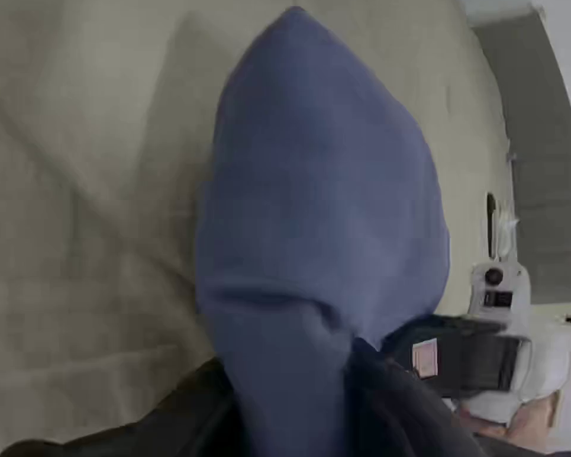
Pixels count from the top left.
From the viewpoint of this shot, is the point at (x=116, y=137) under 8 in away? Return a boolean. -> True
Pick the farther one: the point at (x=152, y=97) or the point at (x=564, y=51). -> That would be the point at (x=564, y=51).
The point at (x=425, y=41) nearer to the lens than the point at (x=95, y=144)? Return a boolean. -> False
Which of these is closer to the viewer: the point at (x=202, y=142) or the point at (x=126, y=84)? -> Looks like the point at (x=126, y=84).
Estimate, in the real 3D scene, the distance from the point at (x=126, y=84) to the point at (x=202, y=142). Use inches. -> The distance is about 1.3 in.
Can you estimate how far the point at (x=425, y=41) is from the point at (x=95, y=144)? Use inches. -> 15.8 in
